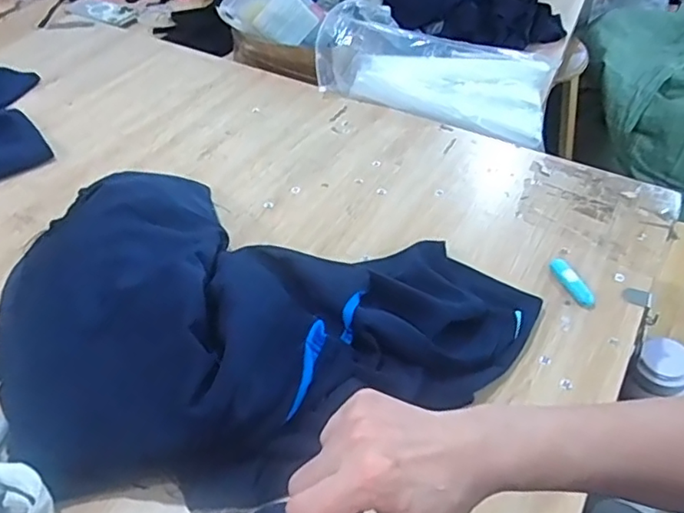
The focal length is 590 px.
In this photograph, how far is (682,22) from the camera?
5.407 ft

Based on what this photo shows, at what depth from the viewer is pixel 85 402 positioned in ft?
1.711

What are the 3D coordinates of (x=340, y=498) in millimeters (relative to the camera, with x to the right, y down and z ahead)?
(-1, 119, 301)

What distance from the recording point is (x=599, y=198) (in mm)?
758

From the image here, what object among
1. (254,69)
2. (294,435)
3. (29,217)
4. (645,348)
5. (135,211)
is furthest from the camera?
(254,69)

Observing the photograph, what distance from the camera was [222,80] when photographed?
987mm

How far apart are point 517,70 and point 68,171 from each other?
2.349 ft

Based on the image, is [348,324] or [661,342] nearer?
[348,324]

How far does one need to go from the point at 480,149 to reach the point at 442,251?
0.749ft

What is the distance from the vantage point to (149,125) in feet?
3.062

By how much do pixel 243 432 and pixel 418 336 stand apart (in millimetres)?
183

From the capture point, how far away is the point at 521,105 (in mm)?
931

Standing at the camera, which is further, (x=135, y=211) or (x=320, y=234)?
(x=320, y=234)

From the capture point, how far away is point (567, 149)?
149.8 cm

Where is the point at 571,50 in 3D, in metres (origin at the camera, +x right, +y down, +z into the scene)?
(0.499, -0.448, 1.258)

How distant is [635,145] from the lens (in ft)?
4.812

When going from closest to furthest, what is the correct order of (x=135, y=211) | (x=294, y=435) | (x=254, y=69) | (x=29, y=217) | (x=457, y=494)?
(x=457, y=494)
(x=294, y=435)
(x=135, y=211)
(x=29, y=217)
(x=254, y=69)

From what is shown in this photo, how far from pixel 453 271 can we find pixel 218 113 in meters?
0.483

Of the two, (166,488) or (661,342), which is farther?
(661,342)

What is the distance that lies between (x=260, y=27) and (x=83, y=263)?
1.901ft

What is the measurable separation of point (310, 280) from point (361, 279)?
0.054 m

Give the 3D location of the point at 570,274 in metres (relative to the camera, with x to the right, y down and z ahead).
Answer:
(0.256, 0.019, 0.664)

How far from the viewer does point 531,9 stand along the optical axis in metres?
1.077
